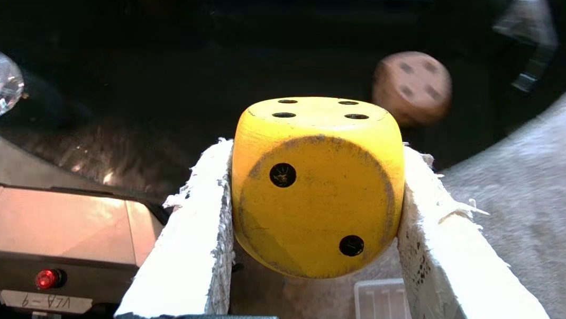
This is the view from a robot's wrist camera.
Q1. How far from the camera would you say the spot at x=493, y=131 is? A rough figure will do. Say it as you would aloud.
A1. thirty-four centimetres

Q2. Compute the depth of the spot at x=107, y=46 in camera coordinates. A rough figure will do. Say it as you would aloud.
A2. thirty-five centimetres

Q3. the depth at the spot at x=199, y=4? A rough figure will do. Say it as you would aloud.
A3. thirty-six centimetres

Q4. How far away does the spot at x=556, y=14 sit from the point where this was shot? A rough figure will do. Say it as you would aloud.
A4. thirty-seven centimetres

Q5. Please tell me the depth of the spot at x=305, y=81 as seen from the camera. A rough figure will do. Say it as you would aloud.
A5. thirty-five centimetres

